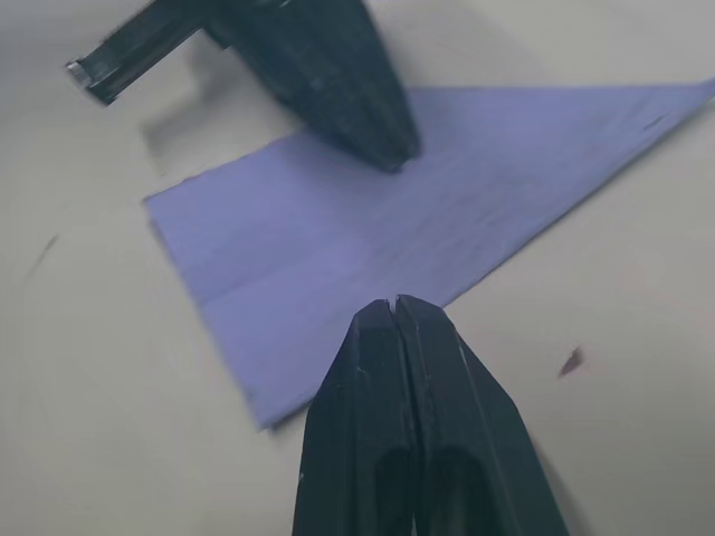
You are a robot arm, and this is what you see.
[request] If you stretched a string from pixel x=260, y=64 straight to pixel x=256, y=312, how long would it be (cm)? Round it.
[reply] distance from pixel x=260, y=64 to pixel x=256, y=312 is roughly 7 centimeters
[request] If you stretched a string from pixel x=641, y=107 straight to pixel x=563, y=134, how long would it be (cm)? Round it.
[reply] distance from pixel x=641, y=107 to pixel x=563, y=134 is roughly 2 centimeters
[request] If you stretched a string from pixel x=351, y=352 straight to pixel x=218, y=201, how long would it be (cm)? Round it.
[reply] distance from pixel x=351, y=352 to pixel x=218, y=201 is roughly 8 centimeters
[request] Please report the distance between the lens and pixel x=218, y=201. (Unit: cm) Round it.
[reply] The distance from the camera to pixel x=218, y=201 is 13 centimeters.
